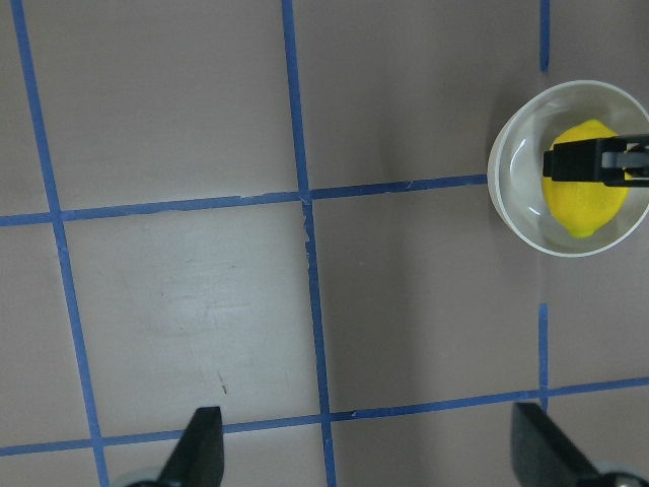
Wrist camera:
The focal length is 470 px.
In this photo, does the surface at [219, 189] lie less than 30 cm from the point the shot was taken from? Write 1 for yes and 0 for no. 0
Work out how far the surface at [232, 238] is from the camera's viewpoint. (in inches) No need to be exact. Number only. 18
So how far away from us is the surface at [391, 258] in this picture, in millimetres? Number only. 482
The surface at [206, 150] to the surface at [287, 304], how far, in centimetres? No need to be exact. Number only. 17
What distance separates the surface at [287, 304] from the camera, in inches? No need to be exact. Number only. 19
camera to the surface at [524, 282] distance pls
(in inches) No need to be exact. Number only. 20
